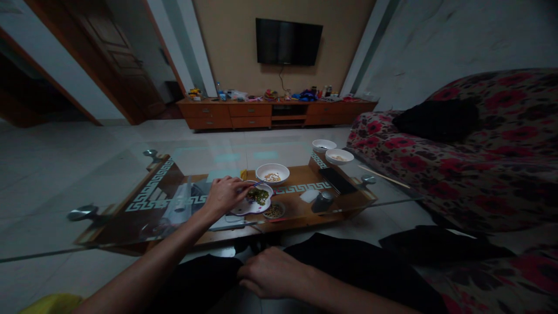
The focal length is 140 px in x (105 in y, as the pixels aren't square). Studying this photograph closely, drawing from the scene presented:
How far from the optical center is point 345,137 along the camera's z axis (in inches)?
92.29

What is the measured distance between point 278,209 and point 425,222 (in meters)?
0.942

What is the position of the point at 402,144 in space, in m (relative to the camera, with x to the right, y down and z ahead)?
(0.848, -0.116, 0.914)

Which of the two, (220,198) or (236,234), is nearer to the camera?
(220,198)

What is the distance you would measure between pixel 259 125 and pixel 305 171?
1.243 metres

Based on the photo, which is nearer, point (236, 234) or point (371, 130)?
point (236, 234)

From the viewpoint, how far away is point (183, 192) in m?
0.801

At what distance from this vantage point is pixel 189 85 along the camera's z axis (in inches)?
64.54

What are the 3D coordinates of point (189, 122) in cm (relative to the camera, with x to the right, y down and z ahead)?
(-103.8, -54.9, 162.0)

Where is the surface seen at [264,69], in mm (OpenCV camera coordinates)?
(-151, -1503, 1737)

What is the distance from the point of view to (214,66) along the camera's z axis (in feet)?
5.368

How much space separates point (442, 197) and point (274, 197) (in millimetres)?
952

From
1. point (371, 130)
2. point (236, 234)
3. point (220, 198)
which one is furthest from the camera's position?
point (371, 130)

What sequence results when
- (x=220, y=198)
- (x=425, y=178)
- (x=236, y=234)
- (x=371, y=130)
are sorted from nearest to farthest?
(x=220, y=198) < (x=236, y=234) < (x=425, y=178) < (x=371, y=130)

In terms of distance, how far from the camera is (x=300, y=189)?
1.596ft

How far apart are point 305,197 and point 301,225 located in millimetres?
193

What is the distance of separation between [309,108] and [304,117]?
0.166m

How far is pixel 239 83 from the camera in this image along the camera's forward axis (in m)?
1.797

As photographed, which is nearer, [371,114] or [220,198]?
[220,198]

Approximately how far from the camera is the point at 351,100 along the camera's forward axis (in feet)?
6.440

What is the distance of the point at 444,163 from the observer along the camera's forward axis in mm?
763

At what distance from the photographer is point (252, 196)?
43.8cm

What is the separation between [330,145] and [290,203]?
46.7cm
